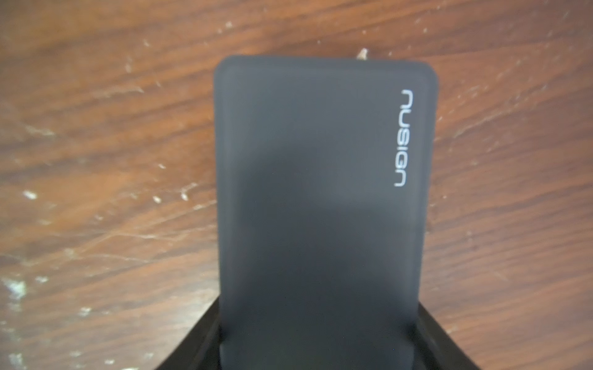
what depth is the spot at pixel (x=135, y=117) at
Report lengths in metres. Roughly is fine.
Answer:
0.09 metres, roughly.
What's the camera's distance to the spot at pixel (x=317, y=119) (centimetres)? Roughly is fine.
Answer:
Roughly 6 centimetres.
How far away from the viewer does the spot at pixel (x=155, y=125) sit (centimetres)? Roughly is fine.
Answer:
Maybe 9 centimetres.
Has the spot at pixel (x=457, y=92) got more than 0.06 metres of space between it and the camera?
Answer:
yep
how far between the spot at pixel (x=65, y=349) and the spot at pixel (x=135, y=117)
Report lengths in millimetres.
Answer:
Straight line: 106 millimetres.
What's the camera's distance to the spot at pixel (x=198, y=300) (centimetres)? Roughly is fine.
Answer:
It's about 9 centimetres away.
